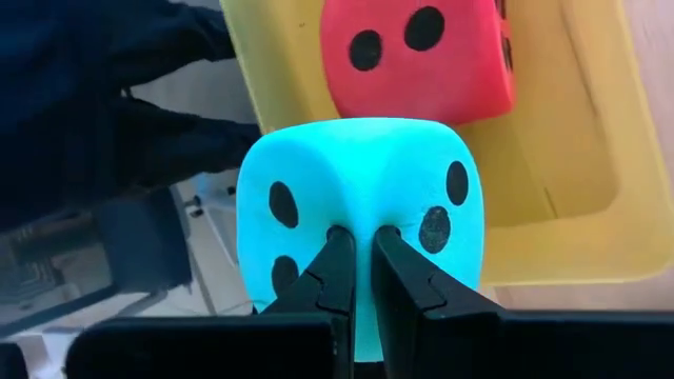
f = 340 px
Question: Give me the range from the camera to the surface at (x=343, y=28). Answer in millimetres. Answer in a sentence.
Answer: From the lens, the surface at (x=343, y=28) is about 159 mm away.

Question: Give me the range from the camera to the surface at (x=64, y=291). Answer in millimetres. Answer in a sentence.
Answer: From the lens, the surface at (x=64, y=291) is about 1130 mm away.

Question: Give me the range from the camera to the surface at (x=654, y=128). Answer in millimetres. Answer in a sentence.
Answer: From the lens, the surface at (x=654, y=128) is about 171 mm away.

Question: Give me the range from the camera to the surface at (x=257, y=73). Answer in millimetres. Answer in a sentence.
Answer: From the lens, the surface at (x=257, y=73) is about 224 mm away.

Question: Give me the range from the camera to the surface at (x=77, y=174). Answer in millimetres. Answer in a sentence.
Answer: From the lens, the surface at (x=77, y=174) is about 575 mm away.

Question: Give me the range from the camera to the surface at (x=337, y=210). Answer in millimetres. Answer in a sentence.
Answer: From the lens, the surface at (x=337, y=210) is about 105 mm away.

